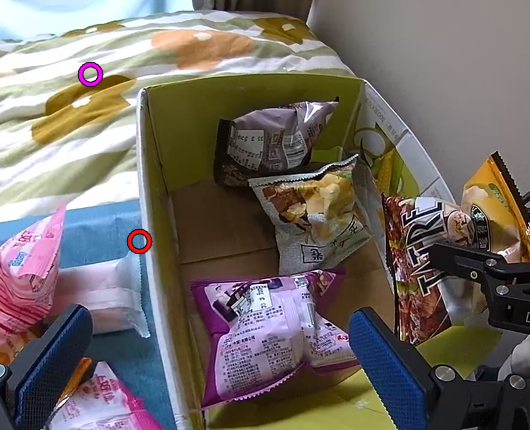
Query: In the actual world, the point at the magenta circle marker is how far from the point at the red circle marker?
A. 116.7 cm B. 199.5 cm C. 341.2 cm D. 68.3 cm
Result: D.
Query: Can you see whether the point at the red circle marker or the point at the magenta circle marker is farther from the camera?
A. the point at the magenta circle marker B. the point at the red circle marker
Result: A.
